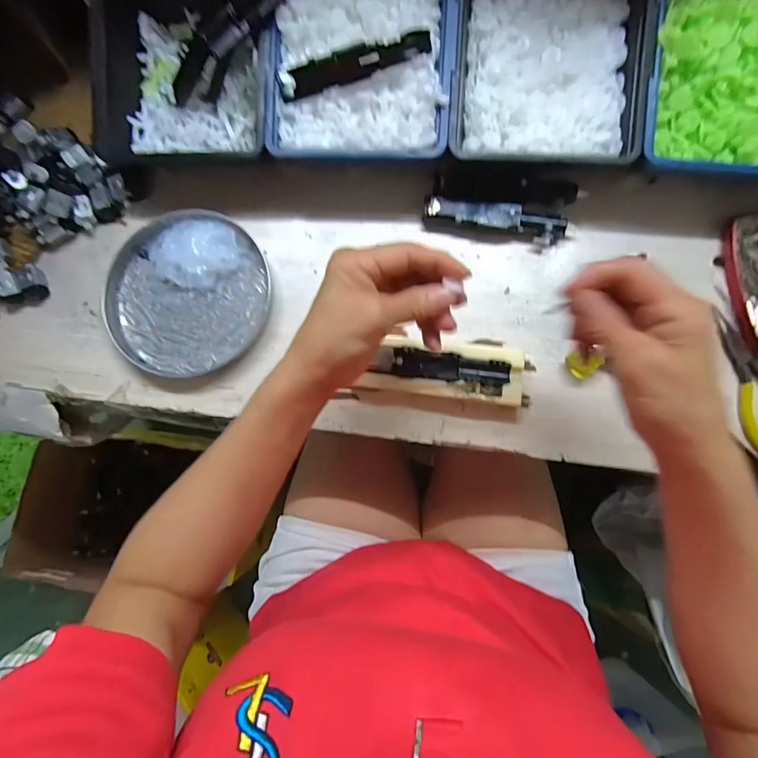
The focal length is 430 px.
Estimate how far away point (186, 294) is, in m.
0.37
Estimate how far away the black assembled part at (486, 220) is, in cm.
36.7
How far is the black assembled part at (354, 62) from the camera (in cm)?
32.7
